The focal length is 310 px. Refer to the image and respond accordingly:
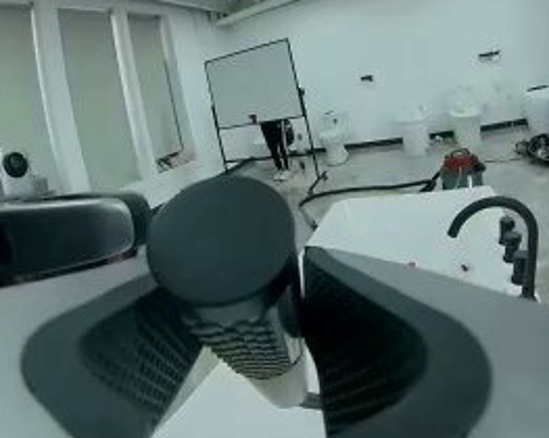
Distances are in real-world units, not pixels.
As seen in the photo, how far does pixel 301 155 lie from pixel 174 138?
1.92m

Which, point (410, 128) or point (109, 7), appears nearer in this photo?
point (109, 7)

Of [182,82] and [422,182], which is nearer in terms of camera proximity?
[422,182]

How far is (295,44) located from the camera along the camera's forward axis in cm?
449.9

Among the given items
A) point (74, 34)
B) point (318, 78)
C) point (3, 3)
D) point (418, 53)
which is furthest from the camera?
point (318, 78)

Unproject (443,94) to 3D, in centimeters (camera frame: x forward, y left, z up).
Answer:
(401.0, -247.4, 161.6)

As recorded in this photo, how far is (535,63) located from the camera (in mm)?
3274

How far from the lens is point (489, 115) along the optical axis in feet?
12.76

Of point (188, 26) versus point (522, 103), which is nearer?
point (522, 103)

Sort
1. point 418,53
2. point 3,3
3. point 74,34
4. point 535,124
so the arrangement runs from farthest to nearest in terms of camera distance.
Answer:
point 418,53, point 535,124, point 74,34, point 3,3

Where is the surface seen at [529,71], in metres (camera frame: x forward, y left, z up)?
(3.369, -3.569, 1.690)

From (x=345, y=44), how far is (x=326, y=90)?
795 mm

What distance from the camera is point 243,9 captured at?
168.55 inches

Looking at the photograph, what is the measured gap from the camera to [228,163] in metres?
5.04

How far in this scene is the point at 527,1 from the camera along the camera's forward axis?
290.0 centimetres

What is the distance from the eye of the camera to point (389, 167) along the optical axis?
381.1 cm

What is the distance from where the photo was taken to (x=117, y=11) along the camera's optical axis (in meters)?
3.02

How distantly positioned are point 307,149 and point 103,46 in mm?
3290

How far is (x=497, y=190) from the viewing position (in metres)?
2.48

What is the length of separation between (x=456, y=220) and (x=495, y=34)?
438.3 cm

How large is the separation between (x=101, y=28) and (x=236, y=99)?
191.3cm

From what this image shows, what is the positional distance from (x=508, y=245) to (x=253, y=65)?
328.8 cm

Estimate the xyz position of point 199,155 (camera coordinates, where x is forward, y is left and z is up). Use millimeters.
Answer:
(4543, 1107, 892)
